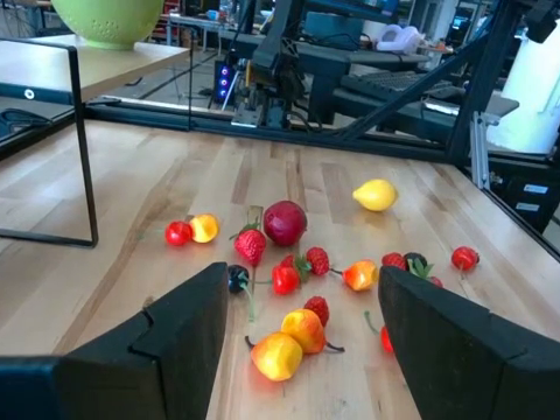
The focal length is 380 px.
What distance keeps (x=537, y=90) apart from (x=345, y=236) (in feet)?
2.268

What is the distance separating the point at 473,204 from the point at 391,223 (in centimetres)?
17.8

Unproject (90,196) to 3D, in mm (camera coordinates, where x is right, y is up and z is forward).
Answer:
(-181, 13, 354)

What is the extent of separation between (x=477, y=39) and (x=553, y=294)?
463 mm

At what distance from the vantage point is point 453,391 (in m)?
0.072

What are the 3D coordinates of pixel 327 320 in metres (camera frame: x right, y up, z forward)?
(0.039, -0.091, 0.311)

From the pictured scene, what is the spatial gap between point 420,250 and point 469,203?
194 millimetres

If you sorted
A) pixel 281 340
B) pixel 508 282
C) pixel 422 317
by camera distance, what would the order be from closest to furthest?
pixel 422 317 → pixel 281 340 → pixel 508 282

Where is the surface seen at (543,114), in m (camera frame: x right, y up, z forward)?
(0.588, 0.213, 0.854)

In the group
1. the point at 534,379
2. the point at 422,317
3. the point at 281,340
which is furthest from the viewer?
the point at 281,340

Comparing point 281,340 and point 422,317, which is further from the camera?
point 281,340

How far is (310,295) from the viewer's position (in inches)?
13.91

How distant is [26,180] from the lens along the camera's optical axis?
0.462 meters

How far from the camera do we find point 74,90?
29.7 cm

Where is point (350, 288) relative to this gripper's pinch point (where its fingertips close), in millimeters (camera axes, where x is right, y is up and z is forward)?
(61, -57, 261)

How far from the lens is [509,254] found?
1.573 ft

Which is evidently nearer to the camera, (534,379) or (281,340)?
(534,379)

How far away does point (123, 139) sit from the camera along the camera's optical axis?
624 mm

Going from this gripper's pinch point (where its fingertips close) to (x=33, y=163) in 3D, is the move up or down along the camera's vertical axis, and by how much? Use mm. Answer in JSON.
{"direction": "up", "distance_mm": 83}

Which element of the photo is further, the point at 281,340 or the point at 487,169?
the point at 487,169

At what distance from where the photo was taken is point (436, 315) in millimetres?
76

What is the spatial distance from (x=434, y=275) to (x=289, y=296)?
17.7cm

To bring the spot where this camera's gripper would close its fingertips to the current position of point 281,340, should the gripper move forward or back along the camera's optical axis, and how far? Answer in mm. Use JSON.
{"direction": "forward", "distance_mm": 156}

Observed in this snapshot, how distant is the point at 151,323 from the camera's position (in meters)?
0.069

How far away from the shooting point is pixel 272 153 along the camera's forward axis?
0.664 m

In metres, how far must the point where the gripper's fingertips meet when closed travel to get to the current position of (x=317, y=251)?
0.282
